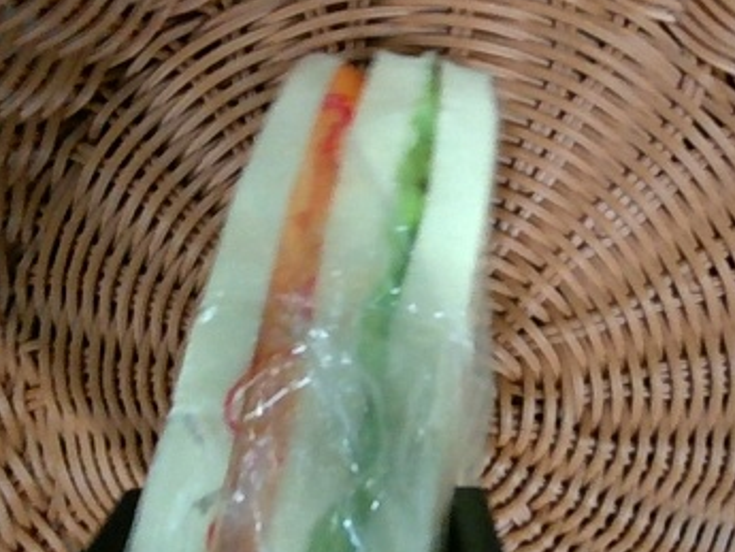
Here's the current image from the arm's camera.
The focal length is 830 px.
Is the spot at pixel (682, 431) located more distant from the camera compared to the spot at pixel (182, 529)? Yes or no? Yes
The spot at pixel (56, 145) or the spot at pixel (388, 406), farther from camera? The spot at pixel (56, 145)
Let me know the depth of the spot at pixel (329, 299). 0.152 metres
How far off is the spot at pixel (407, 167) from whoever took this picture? 0.164 metres
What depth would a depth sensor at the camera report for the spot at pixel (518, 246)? 0.202 metres
